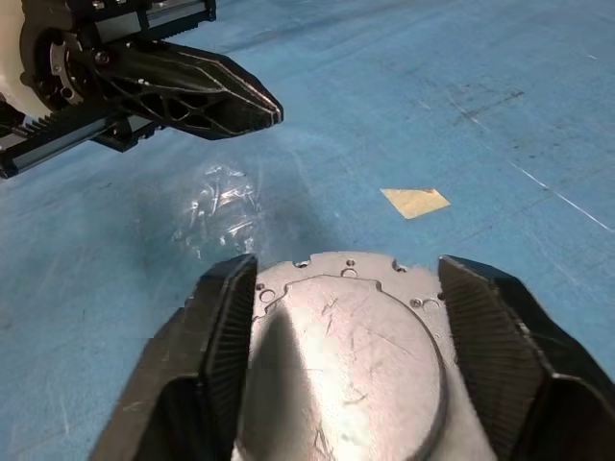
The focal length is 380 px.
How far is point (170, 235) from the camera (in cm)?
22.9
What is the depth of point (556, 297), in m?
0.149
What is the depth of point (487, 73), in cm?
27.6
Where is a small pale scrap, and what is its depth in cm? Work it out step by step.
Location: (410, 202)
Opposite edges: (392, 204), (450, 204)
Apparent size = 450 - 392 = 58 px
Real size ≈ 2.9 cm
Distance from the camera = focal length * real size / apparent size = 380 * 2.9 / 58 = 19.0 cm
